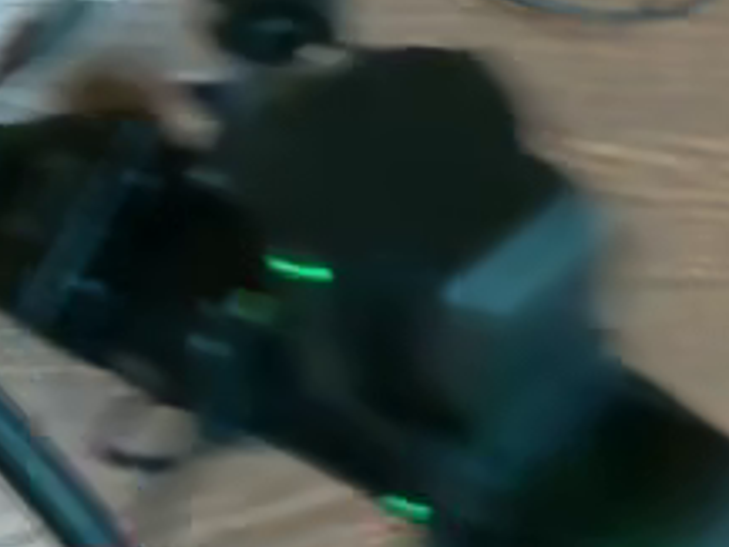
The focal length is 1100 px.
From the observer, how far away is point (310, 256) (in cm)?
20.2

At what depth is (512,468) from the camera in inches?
9.00

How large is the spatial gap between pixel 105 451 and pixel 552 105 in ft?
0.876

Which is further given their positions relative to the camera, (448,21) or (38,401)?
(448,21)

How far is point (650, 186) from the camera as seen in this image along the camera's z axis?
0.574 meters

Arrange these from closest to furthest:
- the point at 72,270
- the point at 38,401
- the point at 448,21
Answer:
1. the point at 72,270
2. the point at 38,401
3. the point at 448,21

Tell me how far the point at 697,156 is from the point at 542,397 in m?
0.404

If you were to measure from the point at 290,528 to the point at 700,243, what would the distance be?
0.270 meters

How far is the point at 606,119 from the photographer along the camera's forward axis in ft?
1.819

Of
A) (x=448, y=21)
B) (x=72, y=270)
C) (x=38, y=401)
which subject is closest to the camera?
(x=72, y=270)

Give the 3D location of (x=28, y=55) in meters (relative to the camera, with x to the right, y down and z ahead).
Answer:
(-0.128, -0.083, 0.404)

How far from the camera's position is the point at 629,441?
0.783 ft

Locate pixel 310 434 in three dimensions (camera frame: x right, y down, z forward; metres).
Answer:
(-0.014, 0.040, 0.269)

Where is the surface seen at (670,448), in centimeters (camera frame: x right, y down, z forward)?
(6.4, 3.7, 23.8)

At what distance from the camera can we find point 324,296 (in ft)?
0.683

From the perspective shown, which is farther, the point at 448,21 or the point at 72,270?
the point at 448,21

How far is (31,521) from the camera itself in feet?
1.372

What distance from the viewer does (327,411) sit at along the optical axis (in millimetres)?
253

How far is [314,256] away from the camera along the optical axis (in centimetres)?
20.1

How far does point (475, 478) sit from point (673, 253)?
38.8cm

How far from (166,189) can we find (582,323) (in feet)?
0.405

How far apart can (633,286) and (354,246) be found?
0.399 metres
